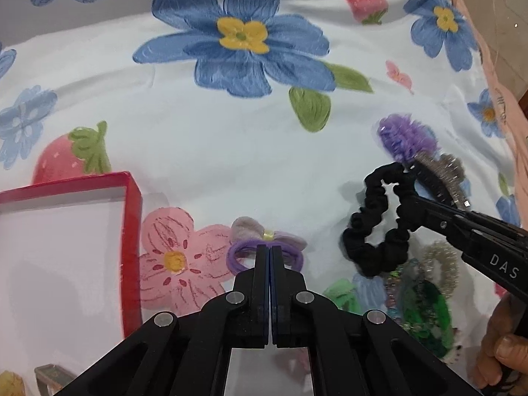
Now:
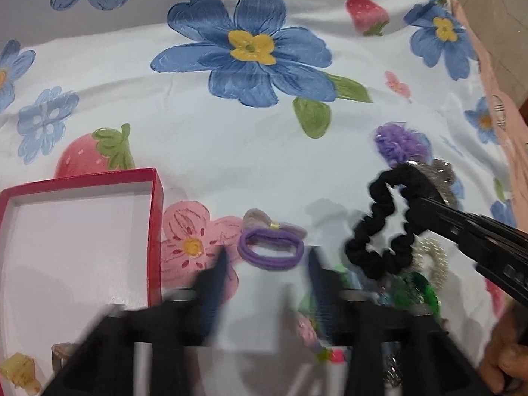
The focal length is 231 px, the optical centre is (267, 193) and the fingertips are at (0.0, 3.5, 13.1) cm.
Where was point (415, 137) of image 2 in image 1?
[421, 130]
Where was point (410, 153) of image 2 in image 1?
[417, 148]
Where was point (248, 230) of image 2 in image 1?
[237, 241]
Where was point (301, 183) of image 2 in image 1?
[299, 183]
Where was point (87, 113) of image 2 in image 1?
[65, 112]
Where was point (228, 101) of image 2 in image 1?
[216, 92]
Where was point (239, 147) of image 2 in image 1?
[227, 143]
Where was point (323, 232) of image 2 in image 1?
[326, 240]
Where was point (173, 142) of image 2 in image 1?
[153, 140]
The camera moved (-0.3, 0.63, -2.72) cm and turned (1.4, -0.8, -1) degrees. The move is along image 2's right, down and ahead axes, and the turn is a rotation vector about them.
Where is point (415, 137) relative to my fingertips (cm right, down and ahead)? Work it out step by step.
In image 1: (421, 130)
Lens distortion: too large to triangulate
Estimated depth ≈ 26.1 cm
Right of the camera ≈ 20.2 cm
Down from the camera ≈ -7.7 cm
Offset = (right, down, depth) − fingertips = (20.2, -7.7, 26.1) − (0.0, 3.5, 13.1) = (20.2, -11.2, 13.0) cm
Between the fingers? no
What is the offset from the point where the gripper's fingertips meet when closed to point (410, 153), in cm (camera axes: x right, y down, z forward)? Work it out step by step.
In image 1: (417, 148)
Lens distortion: too large to triangulate
Estimated depth ≈ 24.7 cm
Right of the camera ≈ 18.1 cm
Down from the camera ≈ -5.0 cm
Offset = (right, down, depth) − fingertips = (18.1, -5.0, 24.7) − (0.0, 3.5, 13.1) = (18.1, -8.5, 11.6) cm
Between the fingers? no
